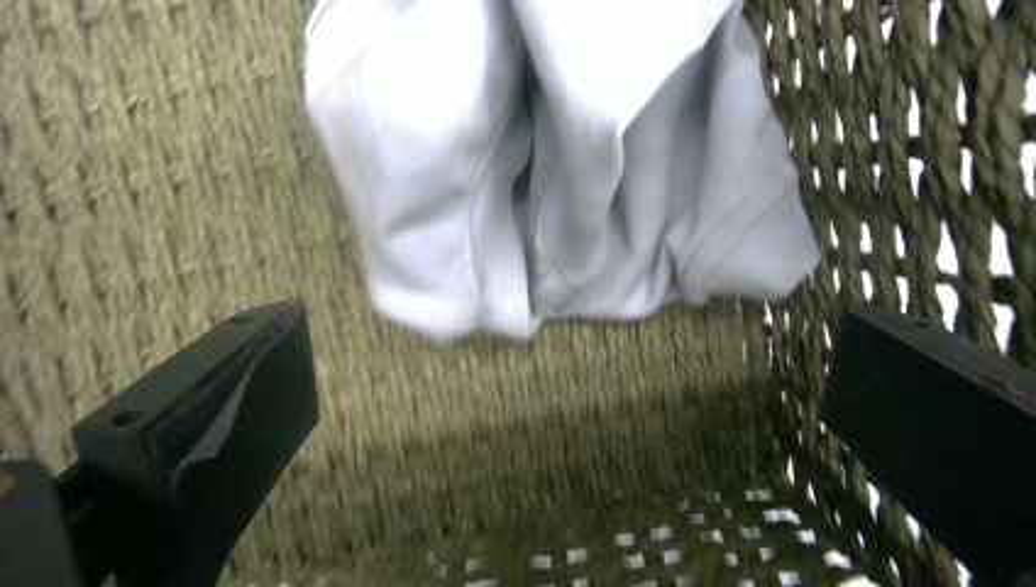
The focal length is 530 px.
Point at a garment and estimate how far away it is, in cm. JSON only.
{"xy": [541, 206], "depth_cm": 14.2}
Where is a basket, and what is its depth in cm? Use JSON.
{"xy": [607, 456], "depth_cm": 18.7}
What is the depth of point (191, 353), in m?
0.07
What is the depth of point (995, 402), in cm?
6.2
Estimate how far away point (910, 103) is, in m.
0.10
